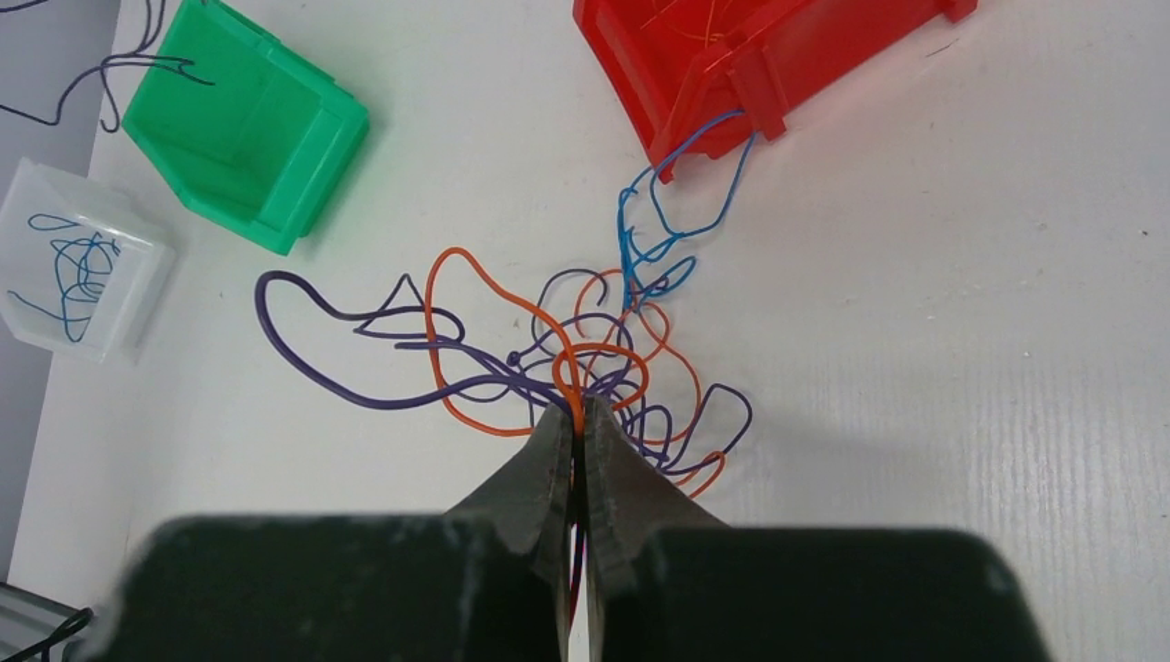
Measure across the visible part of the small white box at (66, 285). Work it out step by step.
Actual size ≈ 15.5 cm
Edge pixels: (41, 346), (106, 188)
Size in the image = √((106 − 41)² + (346 − 188)²) = 171 px
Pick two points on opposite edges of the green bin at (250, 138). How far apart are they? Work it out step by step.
Actual size ≈ 12.3 cm
Edge pixels: (192, 208), (286, 48)
Size in the image = √((286 − 192)² + (208 − 48)²) = 186 px
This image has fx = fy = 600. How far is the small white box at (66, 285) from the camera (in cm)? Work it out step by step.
Depth = focal length × actual size ÷ size in the image = 600 × 15.5 ÷ 171 = 54.4 cm
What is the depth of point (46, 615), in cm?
54.6
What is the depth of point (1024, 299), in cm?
23.4
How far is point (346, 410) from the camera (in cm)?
40.2
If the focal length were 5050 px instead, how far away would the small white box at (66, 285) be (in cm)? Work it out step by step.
Depth = focal length × actual size ÷ size in the image = 5050 × 15.5 ÷ 171 = 457.7 cm
